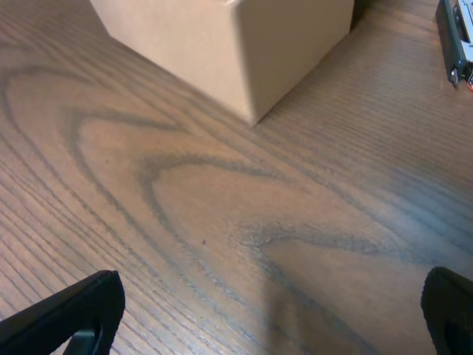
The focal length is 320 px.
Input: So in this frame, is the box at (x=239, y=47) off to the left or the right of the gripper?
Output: left
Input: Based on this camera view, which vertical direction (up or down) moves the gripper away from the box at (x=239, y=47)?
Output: down
